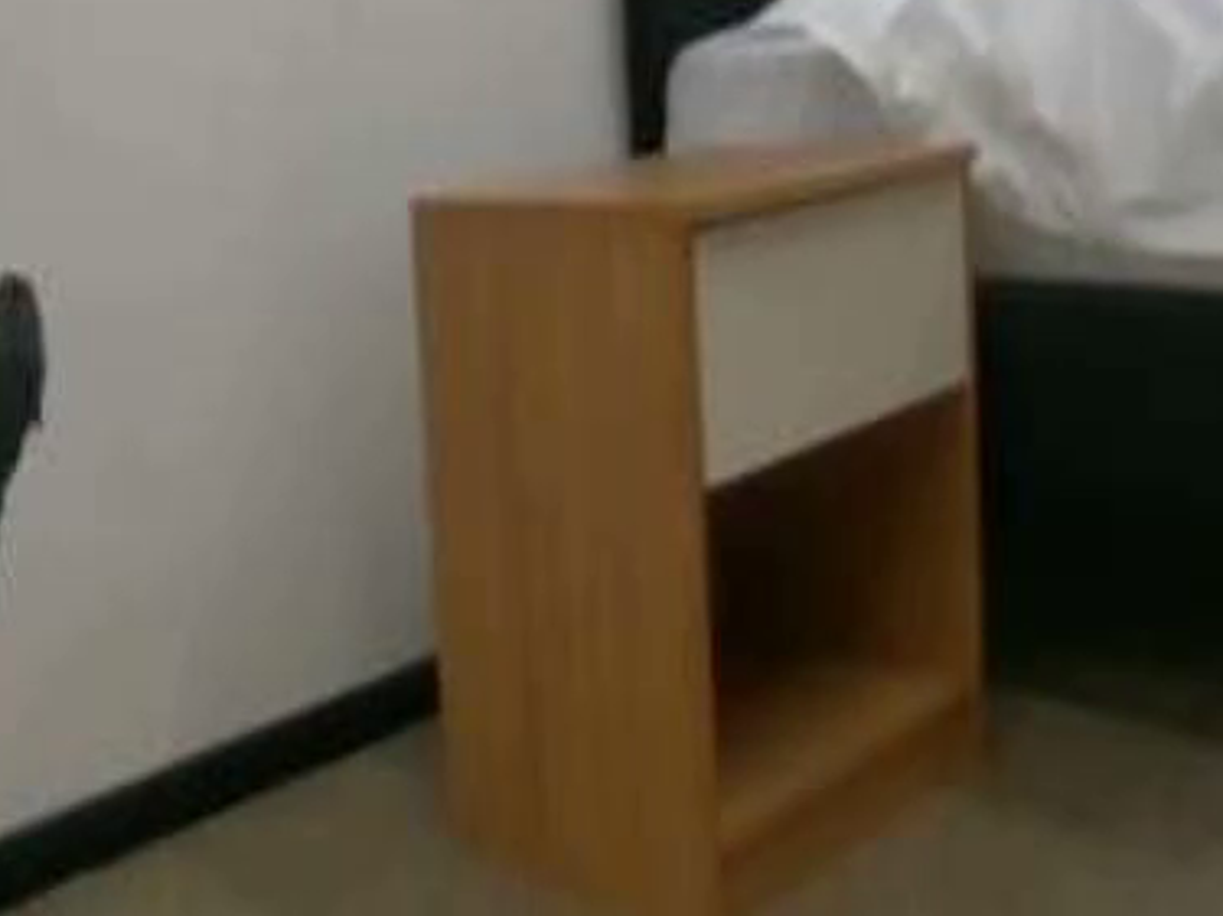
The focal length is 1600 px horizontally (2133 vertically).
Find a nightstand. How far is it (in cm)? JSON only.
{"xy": [699, 386], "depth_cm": 118.5}
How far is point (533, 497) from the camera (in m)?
1.32
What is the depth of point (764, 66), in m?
1.62
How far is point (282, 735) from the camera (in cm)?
158.6
